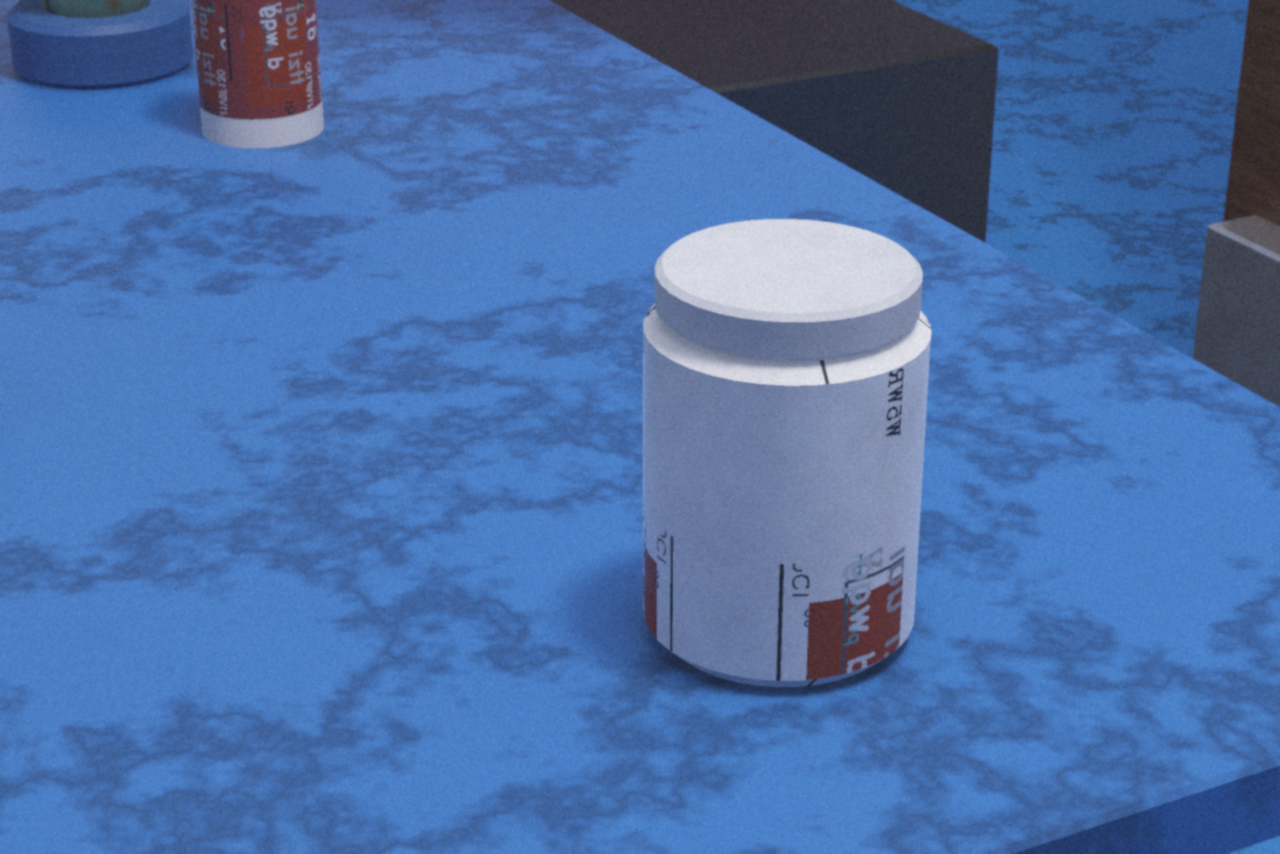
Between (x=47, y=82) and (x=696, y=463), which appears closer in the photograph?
(x=696, y=463)

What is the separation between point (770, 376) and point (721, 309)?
0.93 inches

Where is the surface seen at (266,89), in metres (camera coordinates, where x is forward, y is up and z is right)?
(1.155, 0.168, -0.186)

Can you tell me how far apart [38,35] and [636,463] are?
55.9 centimetres

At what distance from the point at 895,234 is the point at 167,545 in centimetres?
40.7

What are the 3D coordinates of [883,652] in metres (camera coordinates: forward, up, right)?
(0.710, -0.069, 0.075)

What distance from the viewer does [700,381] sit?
66.7 centimetres

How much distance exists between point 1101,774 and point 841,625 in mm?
88

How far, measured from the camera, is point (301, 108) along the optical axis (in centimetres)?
116.9

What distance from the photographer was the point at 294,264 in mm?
1024

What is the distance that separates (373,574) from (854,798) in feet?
0.648

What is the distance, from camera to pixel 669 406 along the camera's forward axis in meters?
0.681

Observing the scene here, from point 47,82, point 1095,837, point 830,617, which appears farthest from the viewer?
point 47,82

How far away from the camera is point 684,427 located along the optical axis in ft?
2.224

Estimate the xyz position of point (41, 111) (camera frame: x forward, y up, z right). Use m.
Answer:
(1.221, 0.166, -0.316)

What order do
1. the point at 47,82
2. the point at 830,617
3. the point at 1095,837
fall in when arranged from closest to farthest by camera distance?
the point at 1095,837 < the point at 830,617 < the point at 47,82

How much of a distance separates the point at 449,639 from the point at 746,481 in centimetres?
12.1

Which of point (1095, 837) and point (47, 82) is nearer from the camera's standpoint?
point (1095, 837)

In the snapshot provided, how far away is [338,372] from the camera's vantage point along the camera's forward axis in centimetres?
91.9

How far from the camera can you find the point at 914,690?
70.6cm

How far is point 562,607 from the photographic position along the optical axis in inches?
29.59

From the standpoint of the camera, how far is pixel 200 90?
1.173 meters
